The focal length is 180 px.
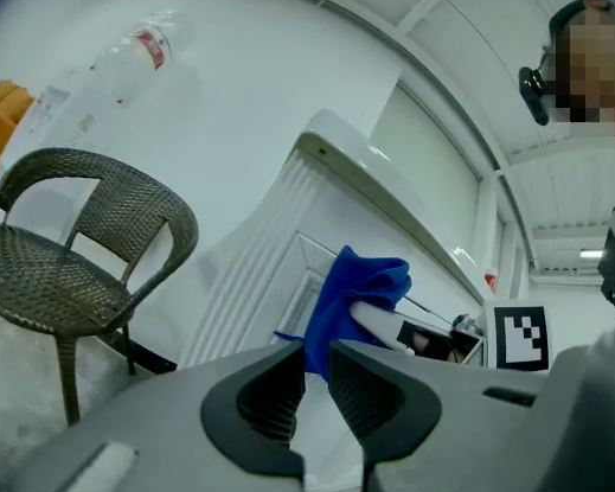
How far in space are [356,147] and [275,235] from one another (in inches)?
5.56

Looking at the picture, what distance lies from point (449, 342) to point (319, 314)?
5.27 inches

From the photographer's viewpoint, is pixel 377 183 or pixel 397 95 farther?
pixel 397 95

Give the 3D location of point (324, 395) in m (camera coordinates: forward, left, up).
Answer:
(0.212, -0.022, -0.218)

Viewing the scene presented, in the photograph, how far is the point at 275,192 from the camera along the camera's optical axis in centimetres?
20.0

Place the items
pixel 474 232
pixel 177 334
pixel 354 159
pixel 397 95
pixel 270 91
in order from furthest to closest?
pixel 474 232
pixel 397 95
pixel 270 91
pixel 177 334
pixel 354 159

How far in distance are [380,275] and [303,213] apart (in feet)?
0.365

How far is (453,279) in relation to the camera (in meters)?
0.314

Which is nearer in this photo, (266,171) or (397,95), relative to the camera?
(266,171)

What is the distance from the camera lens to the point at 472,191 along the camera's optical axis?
1.581 m

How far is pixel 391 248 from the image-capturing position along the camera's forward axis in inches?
9.98

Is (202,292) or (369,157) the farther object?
(202,292)

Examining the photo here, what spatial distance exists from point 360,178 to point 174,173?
714 millimetres

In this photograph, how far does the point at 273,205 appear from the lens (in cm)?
19.9

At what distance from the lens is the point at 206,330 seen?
16.8cm

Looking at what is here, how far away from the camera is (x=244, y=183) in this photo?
2.208ft

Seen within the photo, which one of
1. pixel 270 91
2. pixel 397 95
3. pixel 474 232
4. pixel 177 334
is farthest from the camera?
pixel 474 232

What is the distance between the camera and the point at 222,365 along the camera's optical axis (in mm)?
70

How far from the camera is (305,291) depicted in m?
0.207

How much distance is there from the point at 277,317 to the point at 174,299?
0.602 metres

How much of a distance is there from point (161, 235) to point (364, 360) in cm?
69.8

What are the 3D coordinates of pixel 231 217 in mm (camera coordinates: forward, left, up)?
(652, 287, 109)

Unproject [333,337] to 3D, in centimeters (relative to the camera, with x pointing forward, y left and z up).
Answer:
(18.2, -2.8, -10.1)
